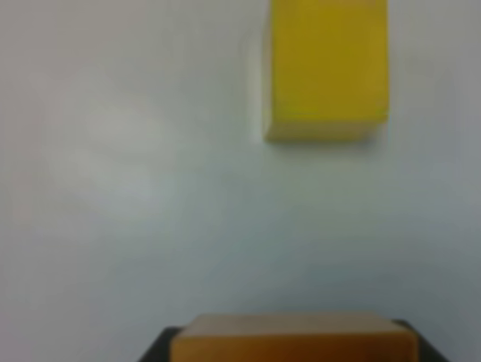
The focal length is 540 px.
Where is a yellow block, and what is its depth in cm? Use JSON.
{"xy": [327, 90], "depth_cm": 17.9}
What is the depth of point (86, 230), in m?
0.202
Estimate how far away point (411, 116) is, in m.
0.221
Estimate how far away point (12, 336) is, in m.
0.197
